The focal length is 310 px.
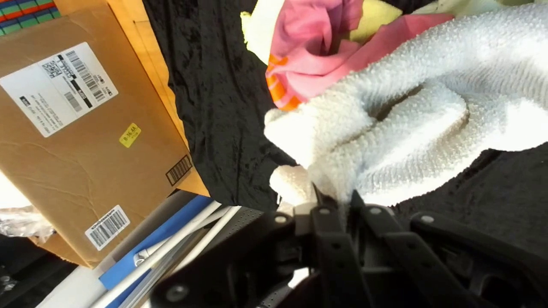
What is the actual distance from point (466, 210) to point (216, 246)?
519 millimetres

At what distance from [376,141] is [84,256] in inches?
23.81

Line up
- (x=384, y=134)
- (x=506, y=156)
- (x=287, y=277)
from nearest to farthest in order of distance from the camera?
1. (x=287, y=277)
2. (x=384, y=134)
3. (x=506, y=156)

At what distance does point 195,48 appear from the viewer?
1.846 feet

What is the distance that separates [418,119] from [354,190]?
2.01 inches

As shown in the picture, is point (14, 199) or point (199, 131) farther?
point (199, 131)

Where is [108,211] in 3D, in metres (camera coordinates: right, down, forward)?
(-0.321, 0.107, 0.603)

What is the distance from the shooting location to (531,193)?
0.437m

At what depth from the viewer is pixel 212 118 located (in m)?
0.660

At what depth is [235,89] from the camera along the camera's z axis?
579 mm

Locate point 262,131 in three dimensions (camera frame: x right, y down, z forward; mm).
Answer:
(-25, -48, 612)

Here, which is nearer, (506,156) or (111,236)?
(506,156)

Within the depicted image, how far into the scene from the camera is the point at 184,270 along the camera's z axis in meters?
0.093

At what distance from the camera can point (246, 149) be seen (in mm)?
670

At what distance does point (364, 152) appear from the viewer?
154 millimetres

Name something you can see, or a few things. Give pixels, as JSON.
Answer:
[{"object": "bunched towel", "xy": [436, 128]}]

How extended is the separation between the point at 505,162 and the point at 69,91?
684mm

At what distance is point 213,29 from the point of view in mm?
520
